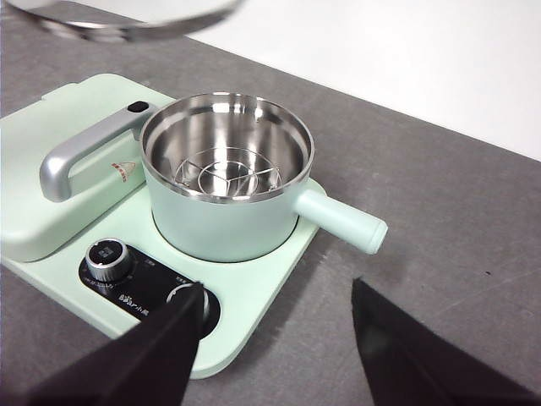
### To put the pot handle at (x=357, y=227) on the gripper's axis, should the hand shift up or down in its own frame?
The gripper should go down.

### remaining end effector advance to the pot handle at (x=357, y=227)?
About 18.7 centimeters, forward only.

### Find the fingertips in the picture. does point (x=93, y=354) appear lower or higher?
In the picture, point (x=93, y=354) appears lower than the fingertips.

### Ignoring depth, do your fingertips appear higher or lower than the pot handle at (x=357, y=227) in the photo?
The fingertips are lower in the photo.

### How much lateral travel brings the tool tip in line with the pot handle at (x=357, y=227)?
Probably 6.8 centimeters to the right.

